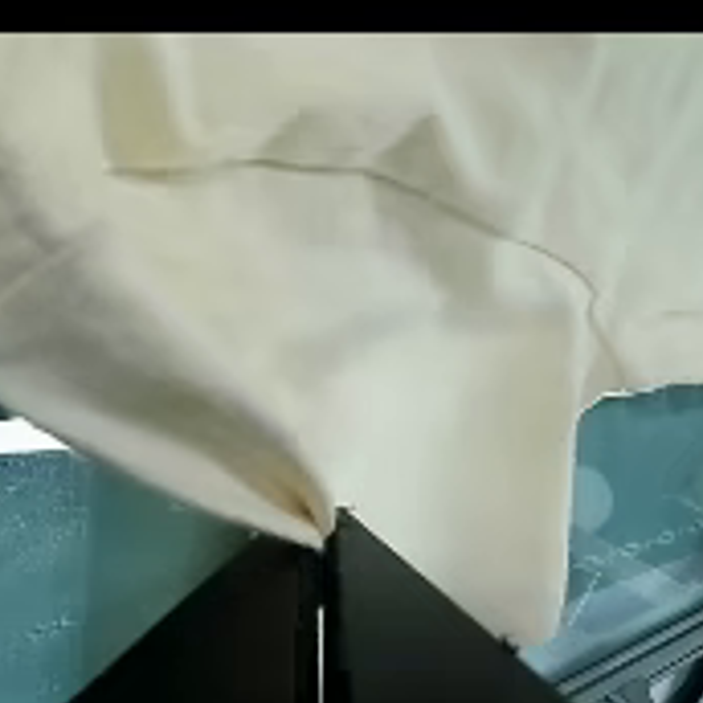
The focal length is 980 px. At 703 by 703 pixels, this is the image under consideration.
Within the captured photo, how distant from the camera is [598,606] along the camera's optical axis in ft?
1.341

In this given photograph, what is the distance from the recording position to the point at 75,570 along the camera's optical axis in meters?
0.180

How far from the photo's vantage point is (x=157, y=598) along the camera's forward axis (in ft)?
0.655

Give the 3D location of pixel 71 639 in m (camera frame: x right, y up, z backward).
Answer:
(-0.055, -0.056, -0.189)

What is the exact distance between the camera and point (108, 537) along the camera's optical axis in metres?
0.181

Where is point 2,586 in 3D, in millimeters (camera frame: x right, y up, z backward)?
(-61, -41, -170)

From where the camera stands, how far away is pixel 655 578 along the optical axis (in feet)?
1.457

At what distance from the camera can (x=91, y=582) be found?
184mm

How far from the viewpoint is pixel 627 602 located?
435mm

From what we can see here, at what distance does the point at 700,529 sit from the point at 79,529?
351mm

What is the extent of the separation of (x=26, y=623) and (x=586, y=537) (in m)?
0.231

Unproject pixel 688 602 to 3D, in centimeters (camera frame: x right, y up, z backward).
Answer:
(17.5, -13.0, -50.7)

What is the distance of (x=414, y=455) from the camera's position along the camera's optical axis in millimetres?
238

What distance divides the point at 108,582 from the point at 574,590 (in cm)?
23.8

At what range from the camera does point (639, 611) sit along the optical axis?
0.455 metres
